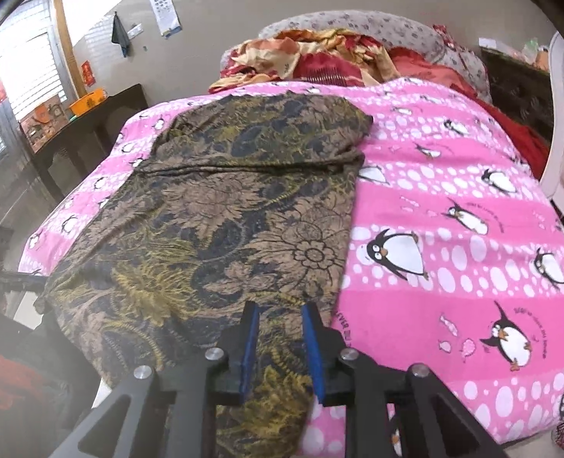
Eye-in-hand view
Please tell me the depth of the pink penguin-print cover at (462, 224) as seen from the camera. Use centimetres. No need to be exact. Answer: Around 19 cm.
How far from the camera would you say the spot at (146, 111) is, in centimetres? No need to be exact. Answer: Somewhere near 57 cm.
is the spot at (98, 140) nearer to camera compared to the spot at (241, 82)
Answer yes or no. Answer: no
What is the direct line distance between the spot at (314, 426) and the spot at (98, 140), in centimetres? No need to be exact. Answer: approx 247 cm
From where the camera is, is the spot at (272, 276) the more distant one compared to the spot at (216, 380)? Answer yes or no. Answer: yes
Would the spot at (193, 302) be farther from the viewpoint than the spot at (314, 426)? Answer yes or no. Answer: yes
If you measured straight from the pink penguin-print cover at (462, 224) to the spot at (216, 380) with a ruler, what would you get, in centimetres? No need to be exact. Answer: ~25 cm
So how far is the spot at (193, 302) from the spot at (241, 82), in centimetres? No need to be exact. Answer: About 71 cm apart.
